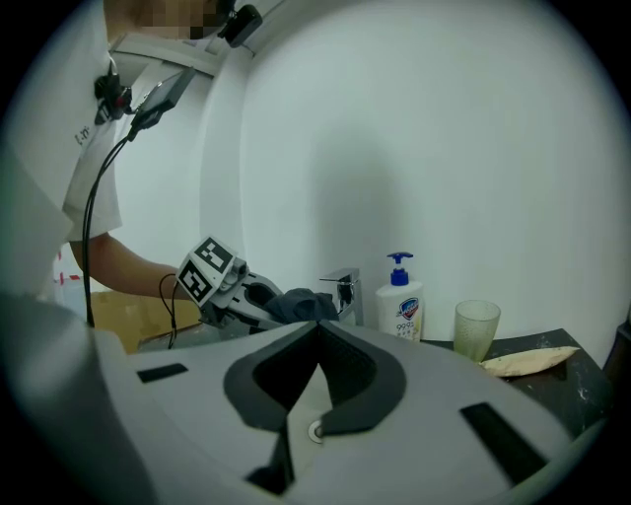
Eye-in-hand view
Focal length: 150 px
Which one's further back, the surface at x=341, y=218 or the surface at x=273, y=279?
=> surface at x=273, y=279
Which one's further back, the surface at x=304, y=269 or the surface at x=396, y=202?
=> surface at x=304, y=269
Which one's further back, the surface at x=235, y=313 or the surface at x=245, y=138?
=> surface at x=245, y=138
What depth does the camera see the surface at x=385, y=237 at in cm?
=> 32.7
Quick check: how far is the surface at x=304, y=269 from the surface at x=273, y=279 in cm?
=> 16.7
